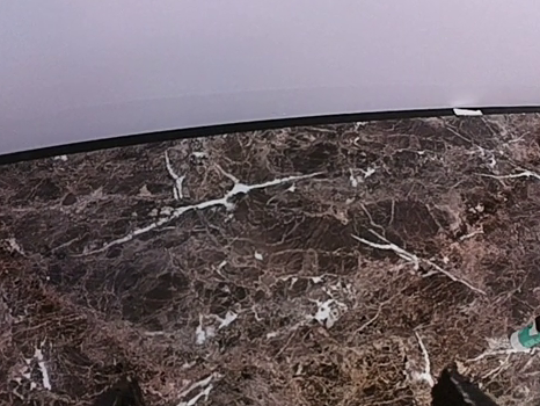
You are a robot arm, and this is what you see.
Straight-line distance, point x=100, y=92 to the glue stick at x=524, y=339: 0.54 meters.
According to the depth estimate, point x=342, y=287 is 0.38 meters from the camera.
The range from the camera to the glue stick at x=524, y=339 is 0.35 meters.
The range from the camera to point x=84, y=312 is 0.33 meters.
